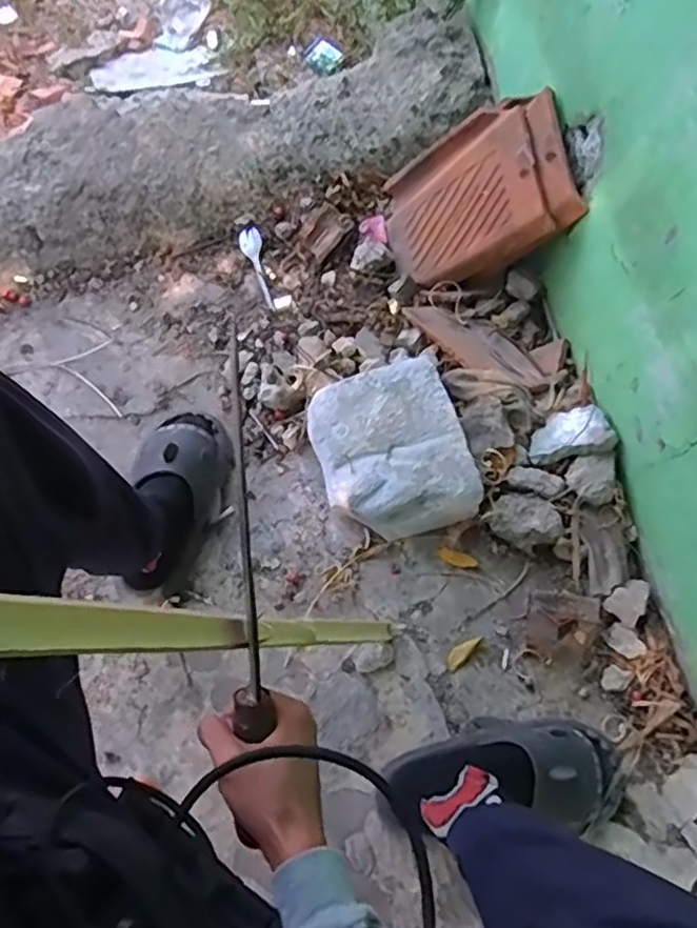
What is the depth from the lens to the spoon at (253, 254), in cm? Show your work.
Opposite edges: (254, 225), (270, 310)
Actual span parallel to the image plane ≈ 14.3 cm
Apparent span = √((270 - 254)² + (310 - 225)²) = 86 px
Focal length ≈ 670 px
Depth = focal length · actual span / apparent span = 670 · 14.3 / 86 = 111.4 cm
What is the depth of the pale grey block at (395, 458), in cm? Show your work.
Opposite edges: (364, 372), (422, 534)
Actual span parallel to the image plane ≈ 23.9 cm
Apparent span = √((422 - 364)² + (534 - 372)²) = 172 px
Depth = focal length · actual span / apparent span = 670 · 23.9 / 172 = 93.1 cm
